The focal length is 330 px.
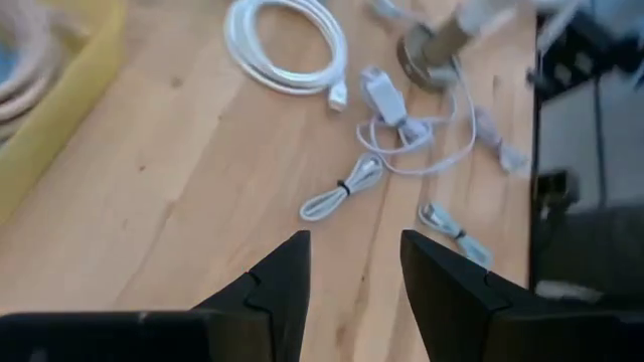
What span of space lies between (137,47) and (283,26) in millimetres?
152

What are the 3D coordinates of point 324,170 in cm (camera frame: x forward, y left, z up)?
(33.7, 0.0, 1.4)

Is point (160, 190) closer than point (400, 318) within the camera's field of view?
Yes

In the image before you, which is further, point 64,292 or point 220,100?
point 220,100

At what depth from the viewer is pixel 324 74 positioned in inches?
13.84

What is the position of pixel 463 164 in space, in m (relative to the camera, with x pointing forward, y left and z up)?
(0.426, -0.182, 0.026)

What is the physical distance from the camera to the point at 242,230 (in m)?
0.287

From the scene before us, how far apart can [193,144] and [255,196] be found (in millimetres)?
71

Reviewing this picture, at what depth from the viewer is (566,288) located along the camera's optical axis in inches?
16.29

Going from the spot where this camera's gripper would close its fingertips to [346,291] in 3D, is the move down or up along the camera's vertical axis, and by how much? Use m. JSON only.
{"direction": "down", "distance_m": 0.083}

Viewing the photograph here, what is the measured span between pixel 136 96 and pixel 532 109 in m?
0.564

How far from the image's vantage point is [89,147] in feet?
0.834

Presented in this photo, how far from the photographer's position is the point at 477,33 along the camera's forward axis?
0.382 m

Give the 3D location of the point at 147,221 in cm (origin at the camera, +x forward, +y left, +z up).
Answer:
(25.8, 14.1, -3.0)

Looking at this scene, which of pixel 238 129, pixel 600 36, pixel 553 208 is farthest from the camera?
pixel 600 36

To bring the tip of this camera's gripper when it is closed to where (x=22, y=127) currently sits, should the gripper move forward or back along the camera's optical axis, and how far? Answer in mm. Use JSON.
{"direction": "forward", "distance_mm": 82}

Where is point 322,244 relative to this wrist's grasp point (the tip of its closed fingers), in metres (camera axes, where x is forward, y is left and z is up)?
(0.205, 0.012, -0.039)

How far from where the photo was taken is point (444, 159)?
414 millimetres

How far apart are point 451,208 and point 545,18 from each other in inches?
20.10

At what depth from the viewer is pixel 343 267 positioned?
1.041ft

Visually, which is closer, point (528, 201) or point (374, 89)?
point (374, 89)

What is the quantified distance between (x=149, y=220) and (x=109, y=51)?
135 mm

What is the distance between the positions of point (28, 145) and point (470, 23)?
0.425m

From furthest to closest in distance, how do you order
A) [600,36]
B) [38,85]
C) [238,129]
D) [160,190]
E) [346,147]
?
[600,36]
[346,147]
[238,129]
[160,190]
[38,85]

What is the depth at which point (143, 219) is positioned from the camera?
10.12 inches

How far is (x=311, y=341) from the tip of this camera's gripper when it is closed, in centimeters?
21.4

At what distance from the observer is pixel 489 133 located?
17.90 inches
